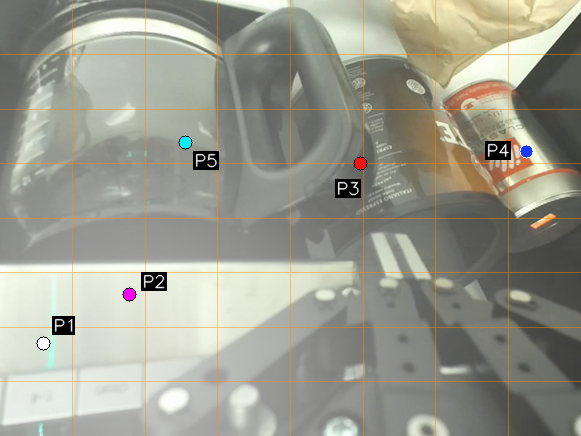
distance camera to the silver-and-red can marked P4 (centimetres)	36
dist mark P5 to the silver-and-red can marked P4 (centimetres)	28
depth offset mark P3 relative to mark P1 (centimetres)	7
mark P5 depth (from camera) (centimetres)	22
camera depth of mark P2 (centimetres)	14
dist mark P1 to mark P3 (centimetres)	13
